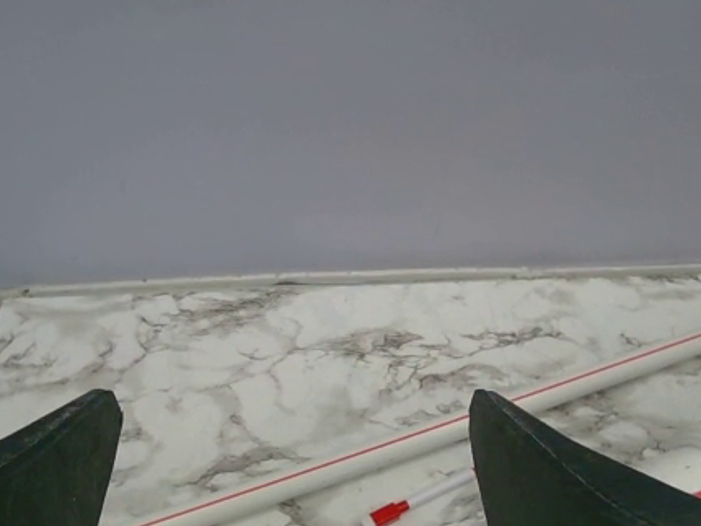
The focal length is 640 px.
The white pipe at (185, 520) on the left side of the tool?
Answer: yep
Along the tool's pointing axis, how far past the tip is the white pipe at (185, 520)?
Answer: 13.4 cm
